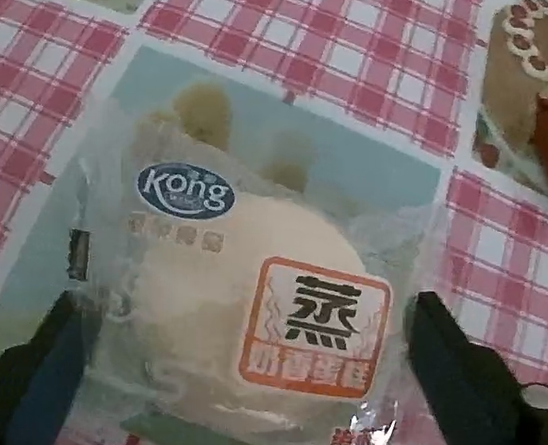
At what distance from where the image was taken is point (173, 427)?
12.8 cm

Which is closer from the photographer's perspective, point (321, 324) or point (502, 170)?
point (321, 324)

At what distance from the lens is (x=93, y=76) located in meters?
0.15

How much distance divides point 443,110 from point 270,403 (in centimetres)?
12.3

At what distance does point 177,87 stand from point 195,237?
0.234 ft

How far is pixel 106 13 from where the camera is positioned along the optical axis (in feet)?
0.54

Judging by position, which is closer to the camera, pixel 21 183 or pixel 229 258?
pixel 229 258

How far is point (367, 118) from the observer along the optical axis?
165mm

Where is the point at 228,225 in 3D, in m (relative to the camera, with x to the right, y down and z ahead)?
(-0.010, 0.001, 0.108)

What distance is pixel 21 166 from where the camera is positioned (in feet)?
0.47

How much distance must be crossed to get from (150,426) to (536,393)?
0.10 m

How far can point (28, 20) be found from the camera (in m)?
0.16

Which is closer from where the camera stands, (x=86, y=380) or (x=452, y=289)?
(x=86, y=380)

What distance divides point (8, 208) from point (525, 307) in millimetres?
174

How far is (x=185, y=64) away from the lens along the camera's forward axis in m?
0.16

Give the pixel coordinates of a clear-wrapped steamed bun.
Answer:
(240, 313)

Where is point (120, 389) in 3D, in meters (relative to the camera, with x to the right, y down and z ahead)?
(-0.041, 0.047, 0.125)

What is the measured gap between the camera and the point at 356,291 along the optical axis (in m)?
0.11
